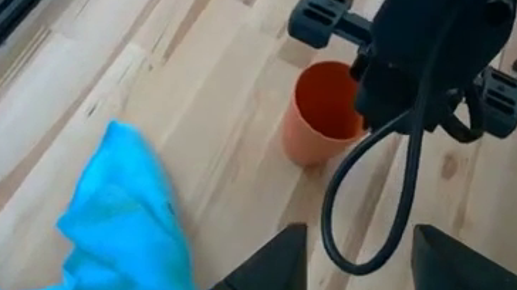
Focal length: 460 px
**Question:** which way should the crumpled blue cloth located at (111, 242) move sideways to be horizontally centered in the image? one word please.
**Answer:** right

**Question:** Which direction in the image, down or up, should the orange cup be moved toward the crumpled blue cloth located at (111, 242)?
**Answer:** down

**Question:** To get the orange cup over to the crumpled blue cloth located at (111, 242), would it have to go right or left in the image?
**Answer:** left

